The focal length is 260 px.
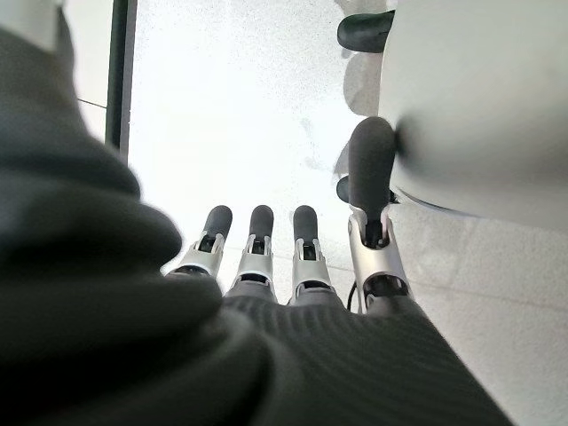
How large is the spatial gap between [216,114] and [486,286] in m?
0.673

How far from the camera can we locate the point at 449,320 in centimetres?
52.2

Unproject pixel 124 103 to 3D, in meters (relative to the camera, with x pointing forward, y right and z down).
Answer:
(0.612, -0.321, -0.263)

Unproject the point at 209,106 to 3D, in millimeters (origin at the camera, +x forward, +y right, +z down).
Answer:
(629, -125, -261)

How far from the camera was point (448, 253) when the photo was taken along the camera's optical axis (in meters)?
0.517

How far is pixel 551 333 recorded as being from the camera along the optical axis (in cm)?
49.8

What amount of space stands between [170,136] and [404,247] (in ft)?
1.941

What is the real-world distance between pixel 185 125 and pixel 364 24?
43.6 cm

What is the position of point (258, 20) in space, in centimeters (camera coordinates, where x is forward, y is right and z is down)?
(58.3, -0.8, -43.4)

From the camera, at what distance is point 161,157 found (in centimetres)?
67.1

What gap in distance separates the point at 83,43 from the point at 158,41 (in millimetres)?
186

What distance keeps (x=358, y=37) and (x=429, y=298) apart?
53.3 centimetres

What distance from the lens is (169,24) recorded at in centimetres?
63.3

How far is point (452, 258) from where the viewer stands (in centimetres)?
51.7

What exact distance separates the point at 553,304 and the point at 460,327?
18.1 centimetres

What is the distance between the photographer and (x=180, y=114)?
0.649 meters

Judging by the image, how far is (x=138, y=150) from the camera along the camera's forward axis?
26.35 inches

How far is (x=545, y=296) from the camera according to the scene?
19.59 inches
